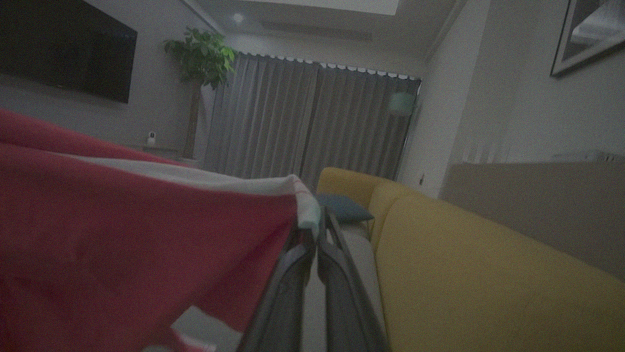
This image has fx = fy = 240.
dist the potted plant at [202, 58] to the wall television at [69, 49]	1.36 m
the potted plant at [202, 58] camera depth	2.91 m
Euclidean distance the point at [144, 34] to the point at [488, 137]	3.29 m
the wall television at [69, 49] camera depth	1.79 m
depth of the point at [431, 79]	2.69 m
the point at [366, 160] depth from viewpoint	3.57 m
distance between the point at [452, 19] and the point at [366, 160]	1.86 m
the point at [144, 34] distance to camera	2.44 m
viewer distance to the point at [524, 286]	0.33 m
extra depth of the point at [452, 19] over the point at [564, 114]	1.19 m
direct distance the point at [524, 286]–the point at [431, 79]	2.95 m
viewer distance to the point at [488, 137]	1.46 m
